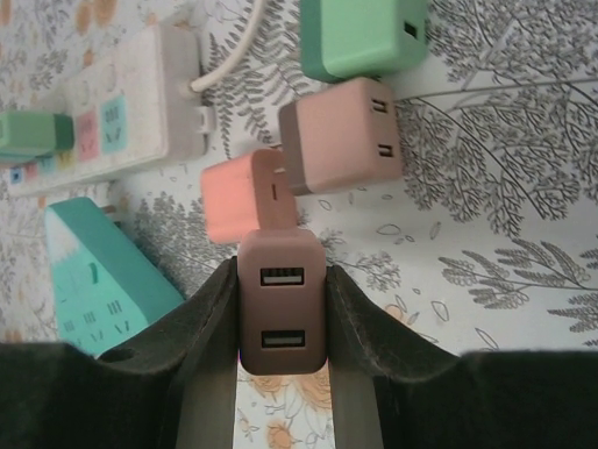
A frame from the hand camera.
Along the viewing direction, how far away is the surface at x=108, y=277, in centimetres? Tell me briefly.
The camera is separated from the surface at x=108, y=277 by 29.5 cm.
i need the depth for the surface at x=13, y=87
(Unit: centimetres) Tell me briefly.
The camera is separated from the surface at x=13, y=87 by 52.0 cm.
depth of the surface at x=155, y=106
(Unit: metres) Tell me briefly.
The distance between the lens and the surface at x=155, y=106 is 0.258 m.
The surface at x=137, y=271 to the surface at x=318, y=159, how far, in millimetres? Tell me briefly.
The surface at x=318, y=159 lies at a distance from the surface at x=137, y=271 of about 174 mm.
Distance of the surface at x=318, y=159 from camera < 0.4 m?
yes
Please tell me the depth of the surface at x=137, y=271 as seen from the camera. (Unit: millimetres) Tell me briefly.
Looking through the camera, the surface at x=137, y=271 is about 302 mm away.
